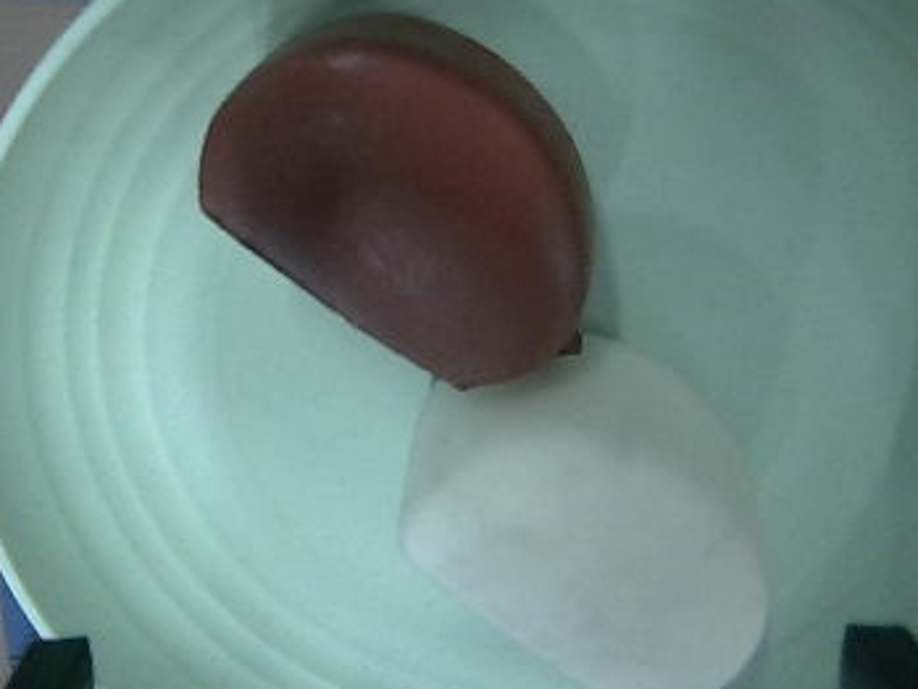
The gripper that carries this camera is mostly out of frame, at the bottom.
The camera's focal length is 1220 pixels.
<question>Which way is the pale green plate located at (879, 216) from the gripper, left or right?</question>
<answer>Right</answer>
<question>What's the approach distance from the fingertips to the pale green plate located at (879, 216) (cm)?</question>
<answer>4.5 cm</answer>
